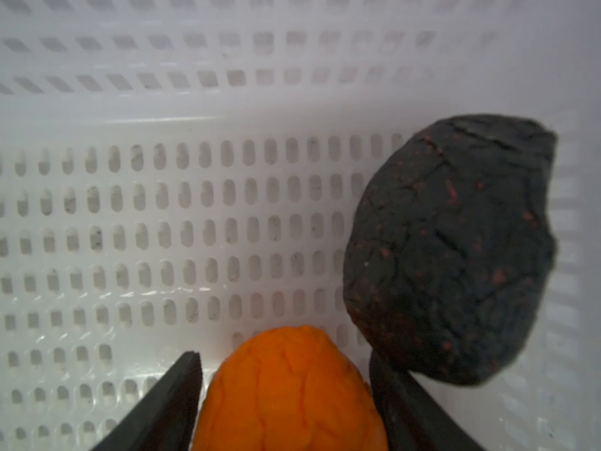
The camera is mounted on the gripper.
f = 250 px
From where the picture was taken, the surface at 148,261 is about 10.9 centimeters away.
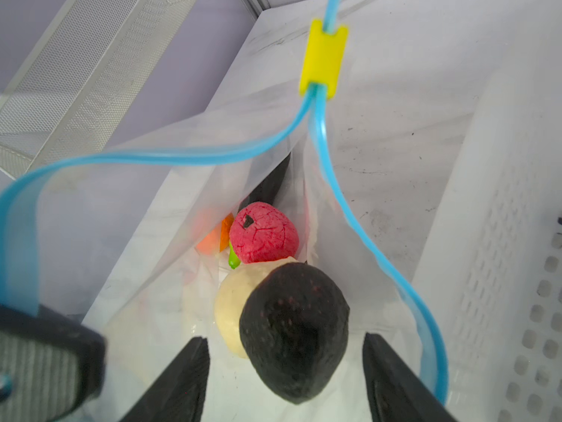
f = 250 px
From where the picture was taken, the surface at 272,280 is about 15.5 centimeters away.
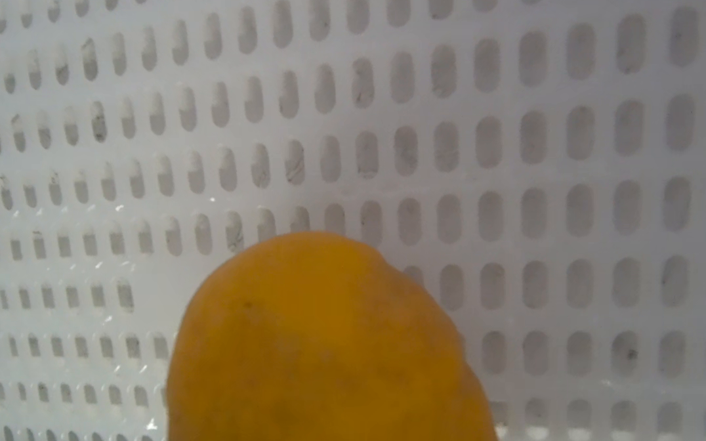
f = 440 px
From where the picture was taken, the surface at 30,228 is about 14.0 centimeters away.
